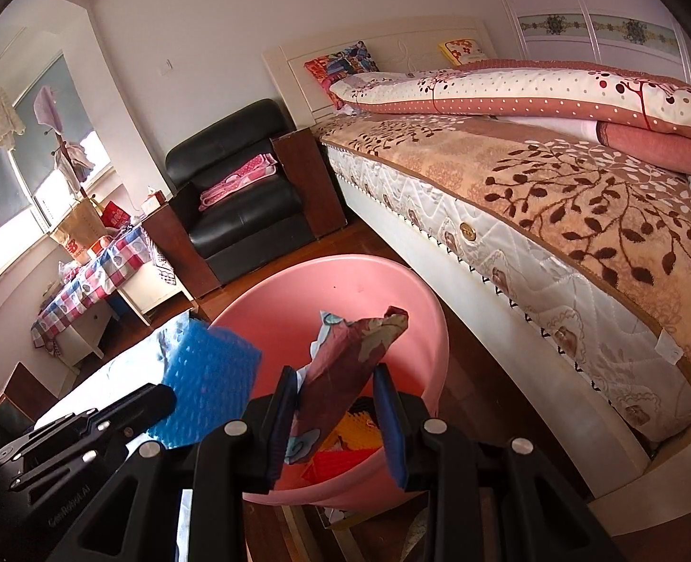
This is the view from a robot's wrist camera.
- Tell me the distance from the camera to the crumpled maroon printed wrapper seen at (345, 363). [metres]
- About 0.111 metres
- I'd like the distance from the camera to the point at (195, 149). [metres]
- About 1.485 metres
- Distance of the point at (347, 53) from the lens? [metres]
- About 1.381 metres
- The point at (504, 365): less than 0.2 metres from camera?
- No
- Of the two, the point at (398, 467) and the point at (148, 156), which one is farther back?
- The point at (148, 156)
